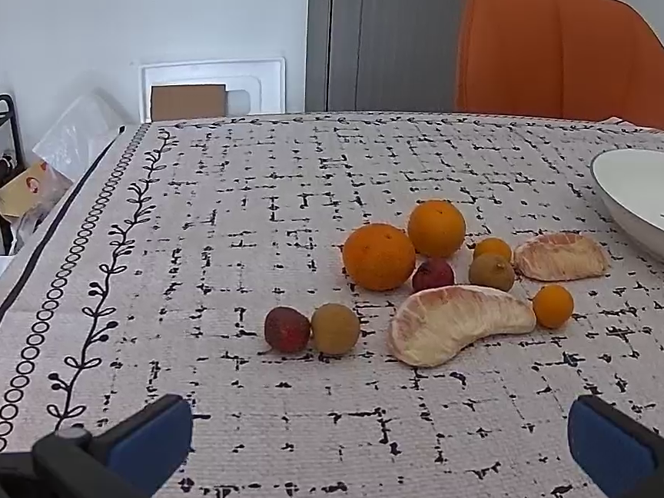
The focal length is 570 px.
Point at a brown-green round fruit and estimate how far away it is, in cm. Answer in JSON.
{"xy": [335, 325], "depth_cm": 28.8}
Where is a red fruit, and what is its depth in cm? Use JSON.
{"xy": [288, 332], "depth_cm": 28.4}
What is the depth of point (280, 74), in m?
1.724
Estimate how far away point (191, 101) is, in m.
1.675
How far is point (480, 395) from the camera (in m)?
0.275
